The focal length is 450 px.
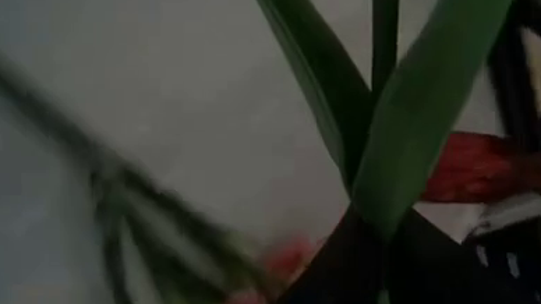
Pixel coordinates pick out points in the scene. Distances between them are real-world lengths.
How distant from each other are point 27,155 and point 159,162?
61 millimetres

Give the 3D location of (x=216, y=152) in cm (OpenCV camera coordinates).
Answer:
(-3.1, 0.0, 27.8)

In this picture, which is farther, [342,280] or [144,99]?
[144,99]

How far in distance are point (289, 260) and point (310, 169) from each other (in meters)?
0.064

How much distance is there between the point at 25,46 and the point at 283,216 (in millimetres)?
173

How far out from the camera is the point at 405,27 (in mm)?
382

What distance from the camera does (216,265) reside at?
271 millimetres

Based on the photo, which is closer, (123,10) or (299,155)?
(123,10)

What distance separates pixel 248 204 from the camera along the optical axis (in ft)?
0.956

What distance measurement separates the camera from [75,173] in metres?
0.235

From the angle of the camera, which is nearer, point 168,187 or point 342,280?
point 342,280

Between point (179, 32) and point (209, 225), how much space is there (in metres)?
0.111

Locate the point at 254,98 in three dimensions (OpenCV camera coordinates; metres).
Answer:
(-0.009, -0.034, 0.293)

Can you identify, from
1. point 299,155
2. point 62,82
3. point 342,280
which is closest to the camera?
point 342,280

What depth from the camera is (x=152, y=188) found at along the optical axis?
255mm

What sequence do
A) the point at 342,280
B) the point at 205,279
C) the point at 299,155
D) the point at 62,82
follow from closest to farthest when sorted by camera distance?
the point at 342,280 → the point at 62,82 → the point at 205,279 → the point at 299,155

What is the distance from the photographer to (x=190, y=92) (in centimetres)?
26.7

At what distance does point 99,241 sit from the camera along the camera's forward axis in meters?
0.241

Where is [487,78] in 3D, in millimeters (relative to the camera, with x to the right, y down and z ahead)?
(238, -81, 465)

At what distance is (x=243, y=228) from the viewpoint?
288 mm

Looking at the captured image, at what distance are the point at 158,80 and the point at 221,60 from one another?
4.1 cm

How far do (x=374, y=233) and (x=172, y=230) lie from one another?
0.194 meters

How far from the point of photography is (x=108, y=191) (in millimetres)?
243
